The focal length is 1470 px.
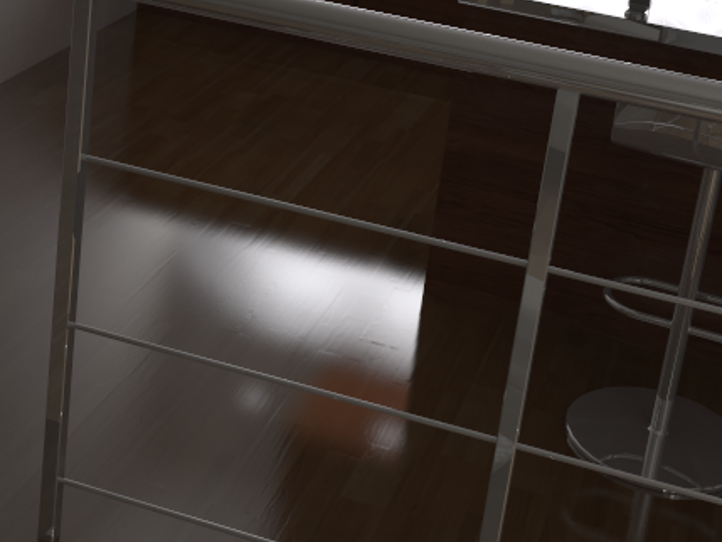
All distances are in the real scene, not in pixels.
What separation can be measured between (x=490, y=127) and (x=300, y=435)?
2.92 ft

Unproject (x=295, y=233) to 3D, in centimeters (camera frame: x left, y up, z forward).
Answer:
(17, 10, 390)

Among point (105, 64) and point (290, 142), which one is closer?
point (290, 142)

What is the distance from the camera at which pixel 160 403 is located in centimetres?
309

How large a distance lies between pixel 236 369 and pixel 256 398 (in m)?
0.74

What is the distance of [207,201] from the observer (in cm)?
402

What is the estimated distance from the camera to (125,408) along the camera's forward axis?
306 centimetres

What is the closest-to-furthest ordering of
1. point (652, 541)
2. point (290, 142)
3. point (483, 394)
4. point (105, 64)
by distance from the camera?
point (652, 541), point (483, 394), point (290, 142), point (105, 64)

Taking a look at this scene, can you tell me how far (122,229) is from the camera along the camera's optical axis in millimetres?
3792

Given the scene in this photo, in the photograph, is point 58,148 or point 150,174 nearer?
point 150,174

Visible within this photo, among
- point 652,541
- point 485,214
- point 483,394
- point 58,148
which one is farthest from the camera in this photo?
point 58,148

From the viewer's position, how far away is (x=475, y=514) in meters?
2.89

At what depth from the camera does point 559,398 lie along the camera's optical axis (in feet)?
10.9

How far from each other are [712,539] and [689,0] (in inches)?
50.1

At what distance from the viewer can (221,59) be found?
201 inches

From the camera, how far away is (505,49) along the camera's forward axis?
81.0 inches

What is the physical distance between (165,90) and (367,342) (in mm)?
1661

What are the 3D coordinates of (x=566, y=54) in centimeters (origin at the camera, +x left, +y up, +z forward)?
(-29, 30, 205)

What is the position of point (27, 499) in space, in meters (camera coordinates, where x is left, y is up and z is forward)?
(0.60, -0.40, 2.75)

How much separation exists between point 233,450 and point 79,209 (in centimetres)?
76

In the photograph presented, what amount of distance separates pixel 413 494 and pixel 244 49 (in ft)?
8.75

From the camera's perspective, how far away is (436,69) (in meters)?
5.26
